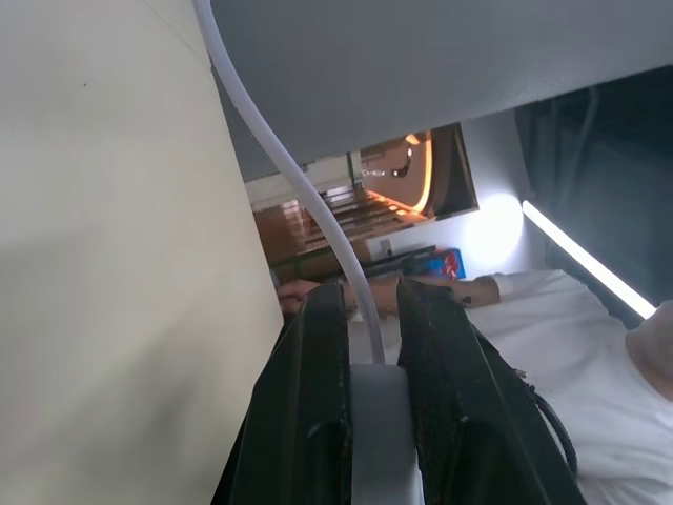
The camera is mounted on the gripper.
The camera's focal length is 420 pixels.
Could you work out the distance between the surface at (494,352) and the surface at (95,405) (cm)? -> 18.0 centimeters
Give me the depth of the surface at (626,340). (in cm) -> 73.2 centimeters
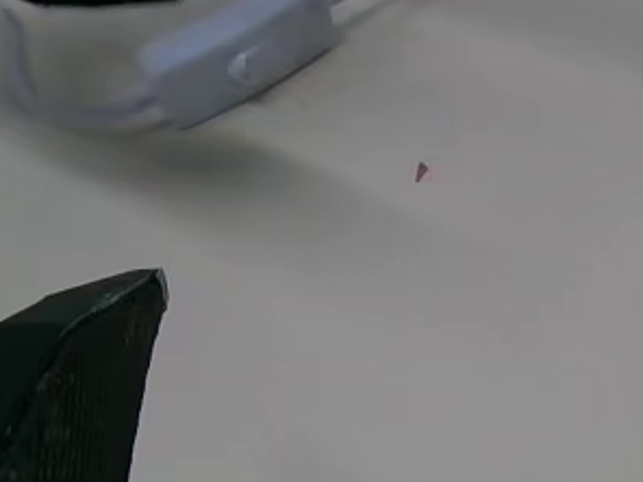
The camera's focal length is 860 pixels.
Could you work out the distance between the surface at (155,53) and the surface at (194,174) (cm)? -> 3.6 centimeters
Give me the depth of the surface at (194,174). (in cm) -> 24.5 centimeters
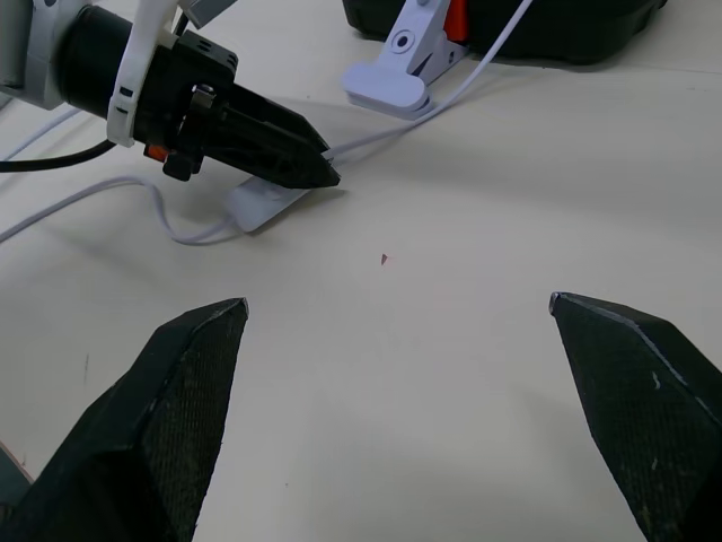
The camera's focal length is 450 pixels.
Could you work out the distance between the surface at (153,404) and the surface at (64,132) (cm)? -> 42.3 centimeters
Give me the depth of the surface at (685,407). (in cm) -> 6.1 centimeters
